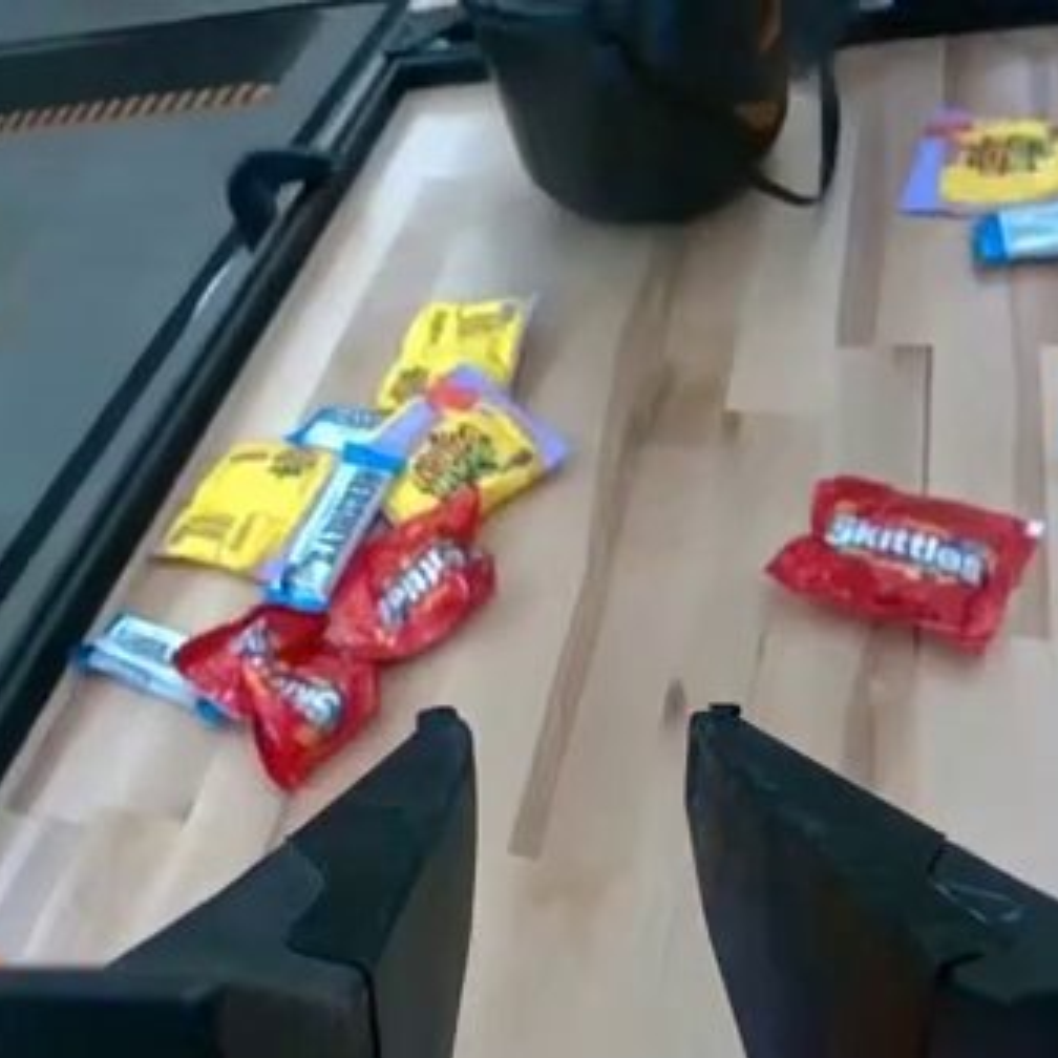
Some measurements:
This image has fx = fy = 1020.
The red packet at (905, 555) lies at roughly 379 mm from the camera.
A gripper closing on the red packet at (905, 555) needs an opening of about 73 mm.
